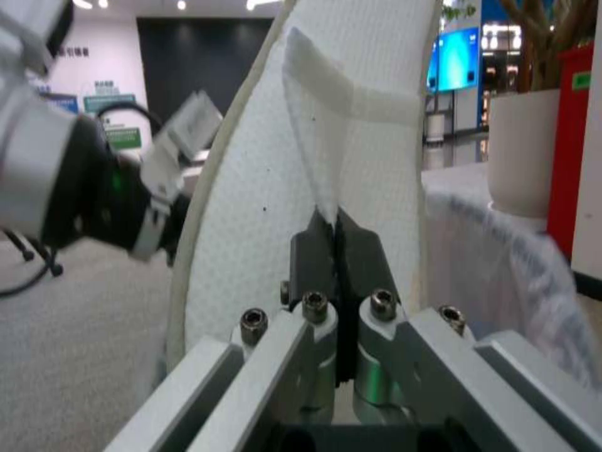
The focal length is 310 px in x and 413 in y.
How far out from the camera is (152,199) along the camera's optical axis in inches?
7.58

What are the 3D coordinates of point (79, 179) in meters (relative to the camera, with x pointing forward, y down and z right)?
(0.165, -0.019, -0.120)

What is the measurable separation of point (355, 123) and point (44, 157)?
0.535 feet

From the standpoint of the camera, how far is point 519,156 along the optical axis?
1.249 metres

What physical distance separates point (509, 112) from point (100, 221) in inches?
59.11

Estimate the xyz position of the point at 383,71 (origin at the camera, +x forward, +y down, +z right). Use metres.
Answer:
(0.169, -0.065, 0.047)

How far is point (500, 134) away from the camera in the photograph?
131.5 cm

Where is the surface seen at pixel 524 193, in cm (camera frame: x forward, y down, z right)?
(125.7, -10.5, 93.8)

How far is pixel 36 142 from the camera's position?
0.155 meters

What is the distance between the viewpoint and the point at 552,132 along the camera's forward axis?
1.147 m

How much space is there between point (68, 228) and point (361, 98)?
6.74 inches

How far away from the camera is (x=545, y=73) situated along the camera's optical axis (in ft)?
3.991

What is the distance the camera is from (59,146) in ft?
0.525

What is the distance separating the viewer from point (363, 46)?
0.169 metres

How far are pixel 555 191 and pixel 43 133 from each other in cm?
138.3

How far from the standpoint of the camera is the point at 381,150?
166 millimetres

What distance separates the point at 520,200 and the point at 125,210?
151.4 centimetres

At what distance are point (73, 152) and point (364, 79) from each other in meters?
0.160
